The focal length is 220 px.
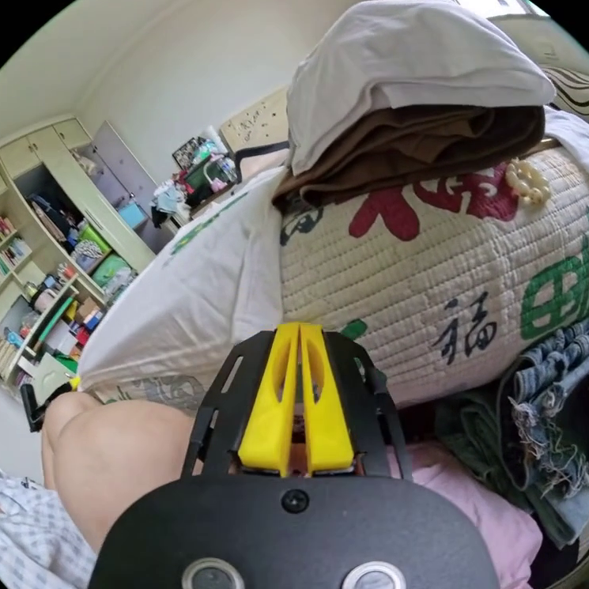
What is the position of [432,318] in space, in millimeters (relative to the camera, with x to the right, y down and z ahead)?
(109, 16, 156)

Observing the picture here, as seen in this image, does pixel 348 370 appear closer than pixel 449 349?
Yes

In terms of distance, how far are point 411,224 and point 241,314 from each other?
6.57 inches

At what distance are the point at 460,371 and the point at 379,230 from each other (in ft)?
0.510

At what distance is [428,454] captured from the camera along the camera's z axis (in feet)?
0.781

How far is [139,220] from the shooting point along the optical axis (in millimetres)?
2389

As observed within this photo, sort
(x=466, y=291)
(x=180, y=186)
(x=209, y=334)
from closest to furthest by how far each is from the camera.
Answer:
(x=466, y=291), (x=209, y=334), (x=180, y=186)

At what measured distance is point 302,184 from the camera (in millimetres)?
243

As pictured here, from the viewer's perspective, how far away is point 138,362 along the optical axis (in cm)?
27.4

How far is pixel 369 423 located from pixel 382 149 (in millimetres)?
228

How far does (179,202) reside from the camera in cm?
196.4

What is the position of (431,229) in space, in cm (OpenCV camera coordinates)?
(10.7, -5.5, 15.6)

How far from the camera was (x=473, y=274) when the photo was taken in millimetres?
139

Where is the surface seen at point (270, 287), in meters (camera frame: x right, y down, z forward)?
(-0.022, -0.007, 0.209)

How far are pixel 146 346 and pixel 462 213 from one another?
378mm

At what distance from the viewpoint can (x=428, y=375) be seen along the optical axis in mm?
180

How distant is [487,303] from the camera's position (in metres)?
0.141

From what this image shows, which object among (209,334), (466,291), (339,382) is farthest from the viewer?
(209,334)

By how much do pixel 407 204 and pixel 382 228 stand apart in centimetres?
3.5

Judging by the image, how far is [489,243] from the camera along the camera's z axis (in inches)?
5.19

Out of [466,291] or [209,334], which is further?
[209,334]

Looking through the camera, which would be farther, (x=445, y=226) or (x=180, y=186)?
(x=180, y=186)

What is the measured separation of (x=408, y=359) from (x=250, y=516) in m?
0.179
